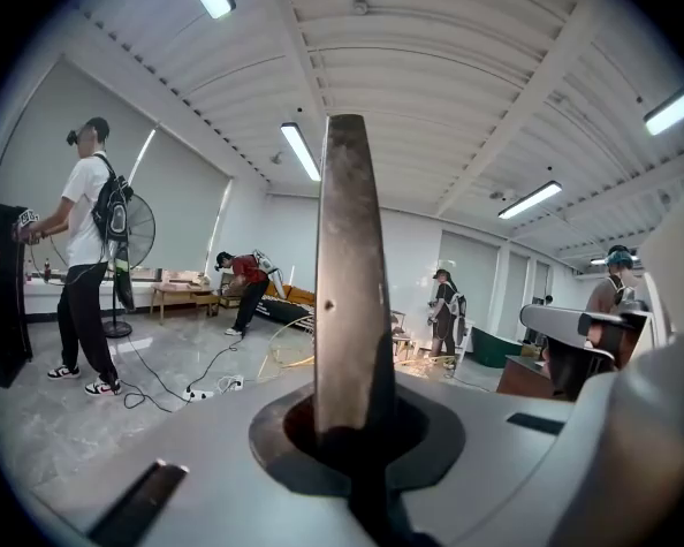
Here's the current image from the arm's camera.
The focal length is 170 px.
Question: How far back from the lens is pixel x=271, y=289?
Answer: Around 3.507 m.

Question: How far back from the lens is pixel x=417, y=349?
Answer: Around 2.779 m.

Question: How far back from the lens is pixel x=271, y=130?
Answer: Around 2.019 m.

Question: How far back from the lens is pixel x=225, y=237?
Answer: Around 3.109 m.

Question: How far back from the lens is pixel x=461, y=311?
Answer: Around 2.404 m.

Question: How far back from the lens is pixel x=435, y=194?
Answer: Around 2.723 m.

